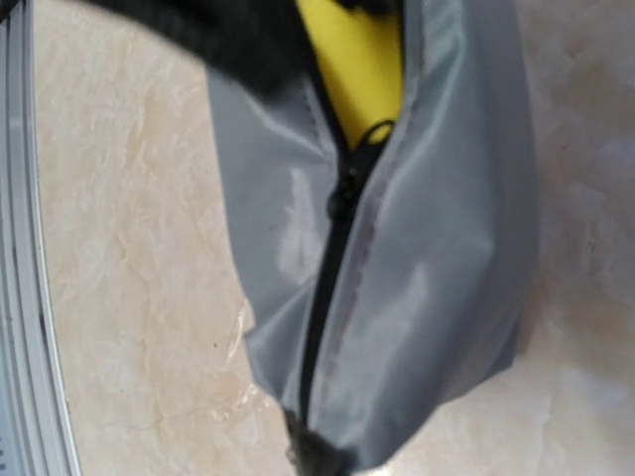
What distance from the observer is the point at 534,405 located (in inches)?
6.47

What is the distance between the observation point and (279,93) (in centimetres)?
8.4

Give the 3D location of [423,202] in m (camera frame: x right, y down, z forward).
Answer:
(0.020, -0.006, 0.090)

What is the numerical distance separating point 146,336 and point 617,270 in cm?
22.9

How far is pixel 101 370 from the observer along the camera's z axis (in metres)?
0.287

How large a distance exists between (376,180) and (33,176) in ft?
1.144

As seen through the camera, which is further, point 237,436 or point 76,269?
point 76,269

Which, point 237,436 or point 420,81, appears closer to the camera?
point 420,81

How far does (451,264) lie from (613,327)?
104mm

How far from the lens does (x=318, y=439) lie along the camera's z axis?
0.092 m

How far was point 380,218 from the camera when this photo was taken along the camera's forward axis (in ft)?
0.303

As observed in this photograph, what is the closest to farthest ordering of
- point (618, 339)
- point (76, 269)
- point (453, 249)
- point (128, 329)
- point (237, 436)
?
point (453, 249), point (618, 339), point (237, 436), point (128, 329), point (76, 269)

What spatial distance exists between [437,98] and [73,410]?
306 mm

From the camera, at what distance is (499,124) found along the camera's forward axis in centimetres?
9.4

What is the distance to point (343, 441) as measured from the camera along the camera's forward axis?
8.8 cm

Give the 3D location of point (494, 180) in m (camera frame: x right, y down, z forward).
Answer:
(0.034, -0.011, 0.090)

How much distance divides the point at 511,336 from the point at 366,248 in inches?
4.09

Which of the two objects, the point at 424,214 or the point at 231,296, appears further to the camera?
the point at 231,296

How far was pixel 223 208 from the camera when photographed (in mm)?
249

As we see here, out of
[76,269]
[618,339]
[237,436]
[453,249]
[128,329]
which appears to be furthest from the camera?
[76,269]

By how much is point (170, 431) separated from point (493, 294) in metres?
0.213

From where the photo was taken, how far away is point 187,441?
24.5 cm

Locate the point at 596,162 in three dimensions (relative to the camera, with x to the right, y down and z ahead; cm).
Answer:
(9.9, -2.7, 16.2)
